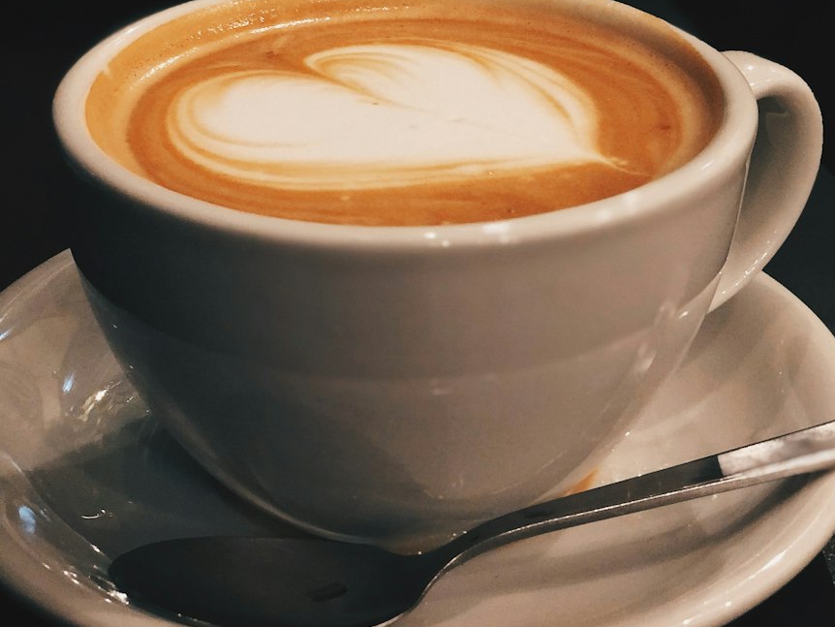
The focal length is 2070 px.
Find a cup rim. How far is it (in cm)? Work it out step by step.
Location: (414, 236)
Edges: (57, 133), (750, 143)
Span in pixels = √((750 - 57)² + (143 - 133)²) = 693 px
True span ≈ 9.8 cm
Distance = focal length · true span / span in pixels = 2070 · 9.8 / 693 = 29.3 cm
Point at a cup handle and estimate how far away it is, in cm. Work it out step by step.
Location: (773, 168)
Edges: (734, 295), (788, 70)
Span in pixels = √((788 - 734)² + (295 - 70)²) = 231 px
True span ≈ 3.9 cm
Distance = focal length · true span / span in pixels = 2070 · 3.9 / 231 = 34.9 cm
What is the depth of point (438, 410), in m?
0.29
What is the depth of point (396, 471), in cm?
29.8
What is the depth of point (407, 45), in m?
0.36
